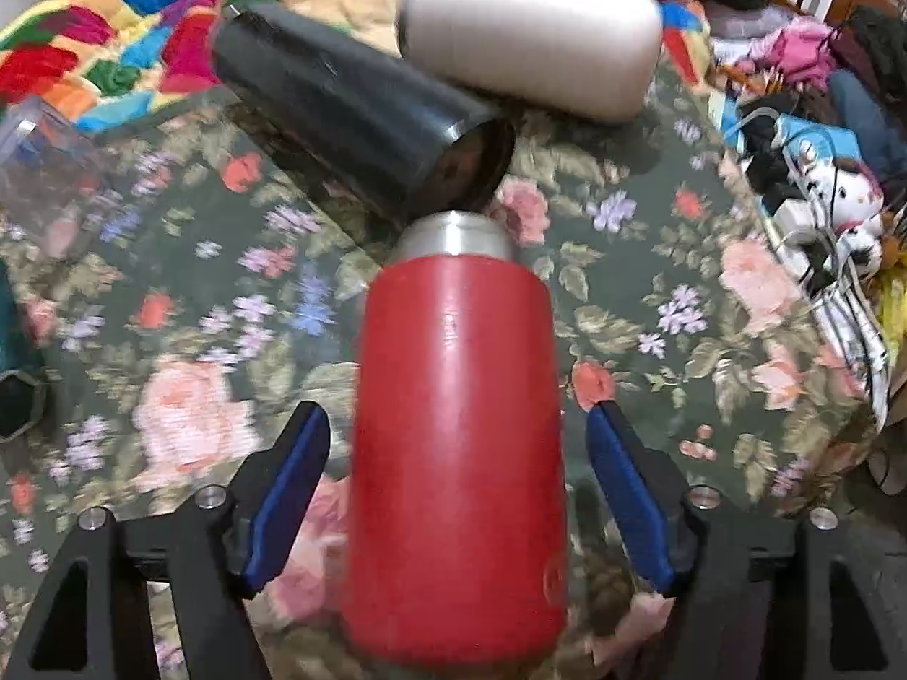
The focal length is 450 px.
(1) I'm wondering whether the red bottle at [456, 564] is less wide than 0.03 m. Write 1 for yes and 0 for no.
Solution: 0
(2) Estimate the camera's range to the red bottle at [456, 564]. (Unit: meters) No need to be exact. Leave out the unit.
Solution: 0.08
